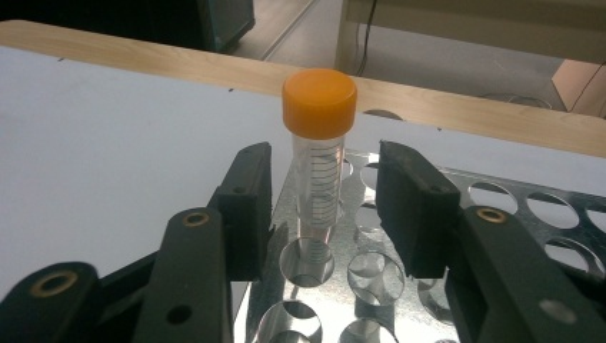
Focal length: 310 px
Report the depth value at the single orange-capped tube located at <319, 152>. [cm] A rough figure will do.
Depth: 9 cm.
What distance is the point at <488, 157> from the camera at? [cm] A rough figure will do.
About 25 cm.
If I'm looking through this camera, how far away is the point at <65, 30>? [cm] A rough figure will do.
Depth: 43 cm.
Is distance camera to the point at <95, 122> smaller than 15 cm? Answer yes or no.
no
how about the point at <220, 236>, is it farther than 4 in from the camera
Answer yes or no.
no
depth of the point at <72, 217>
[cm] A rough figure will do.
Depth: 20 cm.
